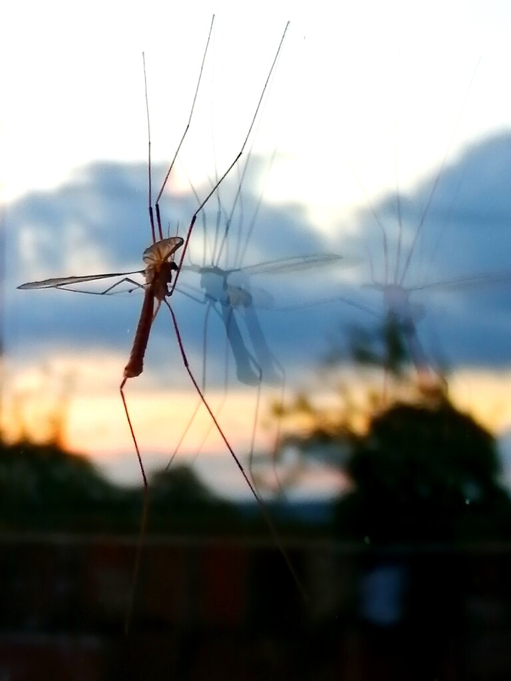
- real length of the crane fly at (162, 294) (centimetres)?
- Approx. 7 centimetres
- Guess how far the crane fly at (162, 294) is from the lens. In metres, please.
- Approx. 0.14 metres
